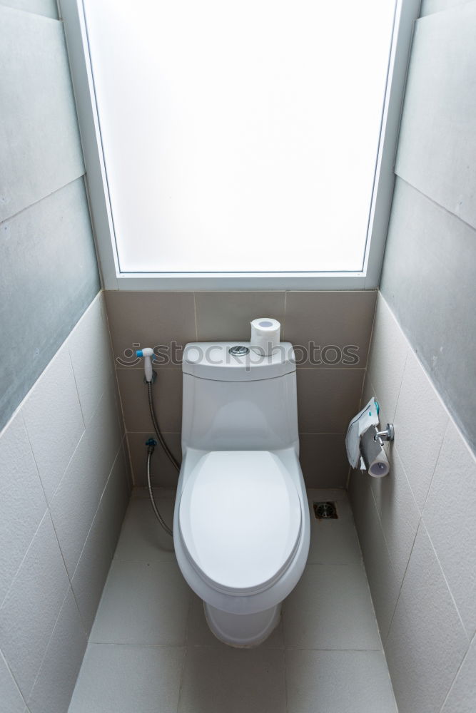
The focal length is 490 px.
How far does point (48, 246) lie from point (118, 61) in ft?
1.90

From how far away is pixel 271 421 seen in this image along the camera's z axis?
167 cm

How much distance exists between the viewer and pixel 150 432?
1.94 metres

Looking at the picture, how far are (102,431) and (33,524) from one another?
536 mm

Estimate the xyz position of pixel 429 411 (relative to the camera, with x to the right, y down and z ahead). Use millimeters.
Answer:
(445, 127, 1146)

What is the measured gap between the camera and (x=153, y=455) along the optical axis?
1.99 meters

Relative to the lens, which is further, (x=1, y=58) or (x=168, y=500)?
(x=168, y=500)

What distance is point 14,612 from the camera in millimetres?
1047

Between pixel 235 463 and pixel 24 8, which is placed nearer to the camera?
pixel 24 8

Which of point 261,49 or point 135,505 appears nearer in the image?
point 261,49

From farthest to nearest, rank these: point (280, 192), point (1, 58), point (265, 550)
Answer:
point (280, 192)
point (265, 550)
point (1, 58)

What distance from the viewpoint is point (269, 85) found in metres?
1.39

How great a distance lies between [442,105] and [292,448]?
3.60 feet

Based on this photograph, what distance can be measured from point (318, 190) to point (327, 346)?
0.52 m

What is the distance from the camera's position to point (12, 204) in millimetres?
1021

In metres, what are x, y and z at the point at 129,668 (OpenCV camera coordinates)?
(-0.33, 0.94, 1.48)

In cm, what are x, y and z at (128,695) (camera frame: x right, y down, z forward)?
(-32, 98, 142)

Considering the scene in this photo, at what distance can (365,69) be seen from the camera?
53.7 inches

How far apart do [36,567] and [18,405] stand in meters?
0.41

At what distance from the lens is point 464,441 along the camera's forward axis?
96 cm

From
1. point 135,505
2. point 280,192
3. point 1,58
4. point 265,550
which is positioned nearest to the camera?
point 1,58

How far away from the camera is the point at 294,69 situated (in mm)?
1369

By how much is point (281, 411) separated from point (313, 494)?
0.58 metres
